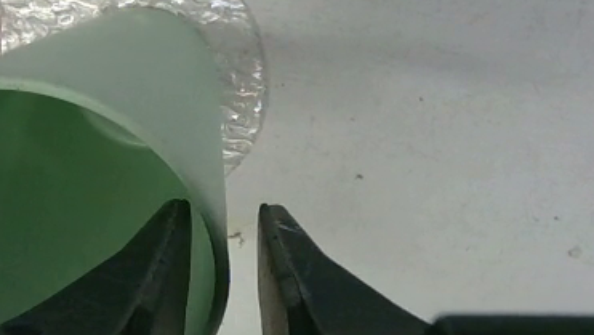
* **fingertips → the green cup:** 8.1 cm
